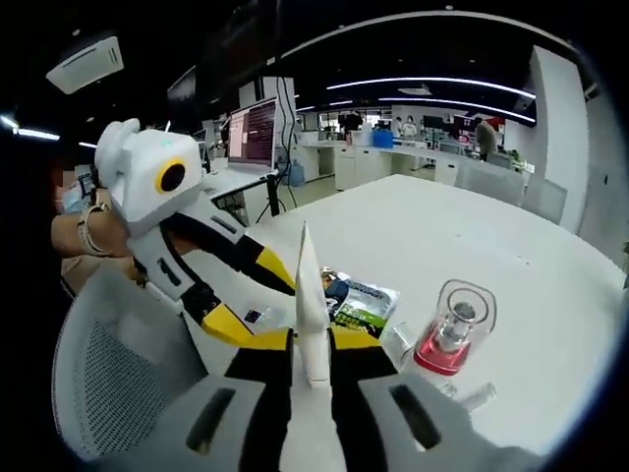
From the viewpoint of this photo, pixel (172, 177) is 5 in away.
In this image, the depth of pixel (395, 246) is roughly 17 in.
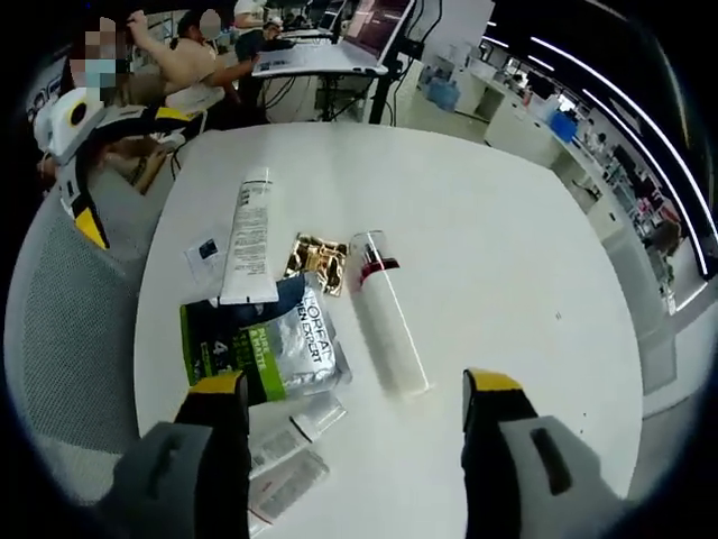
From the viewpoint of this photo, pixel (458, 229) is 13 in away.
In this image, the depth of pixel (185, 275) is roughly 9 in.
